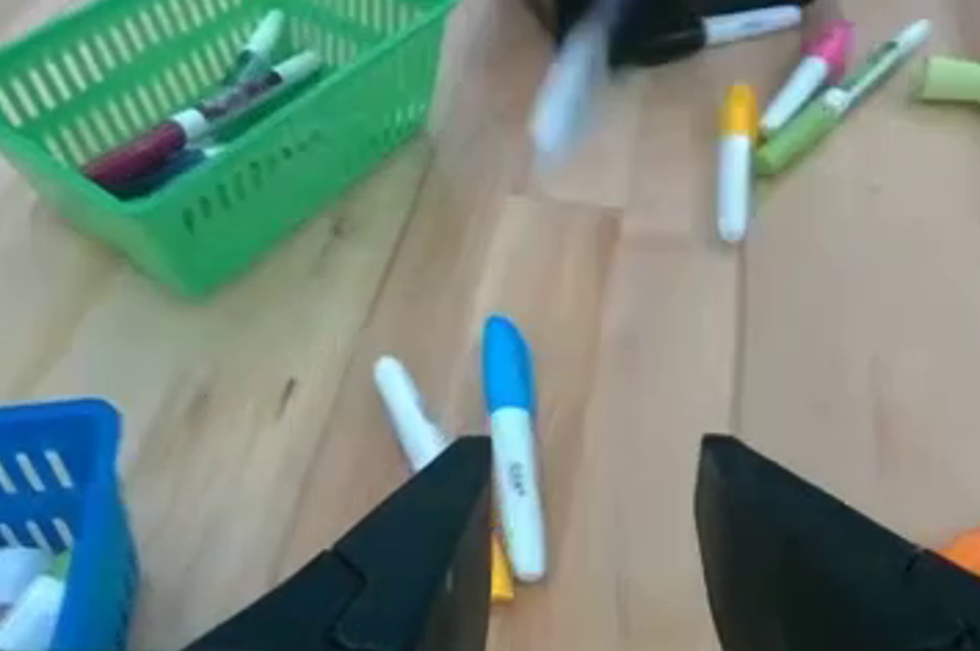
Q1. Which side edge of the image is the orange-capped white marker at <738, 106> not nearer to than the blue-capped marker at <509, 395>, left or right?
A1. Left.

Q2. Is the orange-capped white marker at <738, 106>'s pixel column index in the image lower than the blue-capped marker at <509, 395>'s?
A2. No.

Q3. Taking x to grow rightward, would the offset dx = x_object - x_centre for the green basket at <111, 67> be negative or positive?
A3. Negative.

